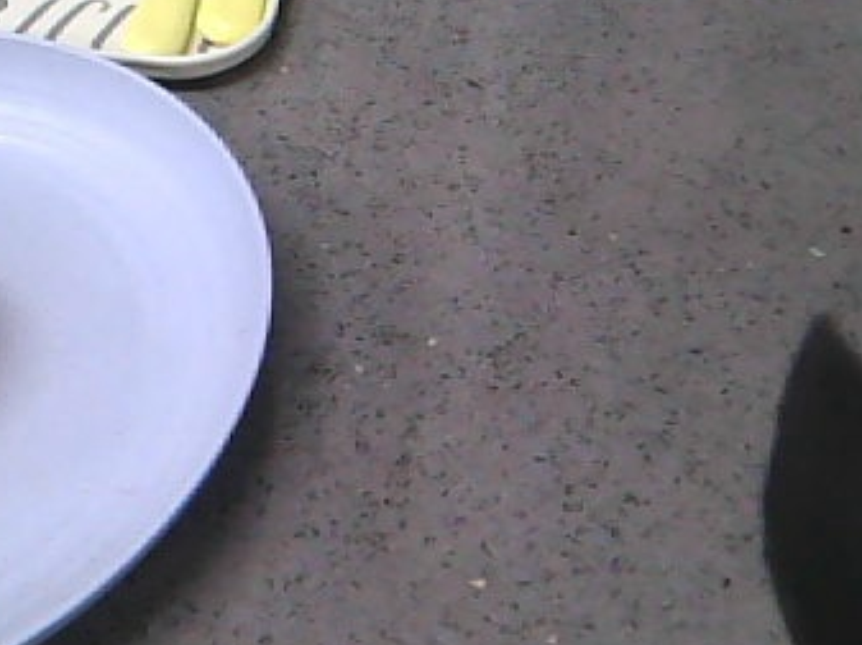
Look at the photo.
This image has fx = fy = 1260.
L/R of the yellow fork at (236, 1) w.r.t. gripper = left
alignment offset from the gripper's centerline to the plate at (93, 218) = left 7.5 cm and down 8.3 cm
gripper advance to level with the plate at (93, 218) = 24.5 cm
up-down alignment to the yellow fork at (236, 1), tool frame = down 4.2 cm
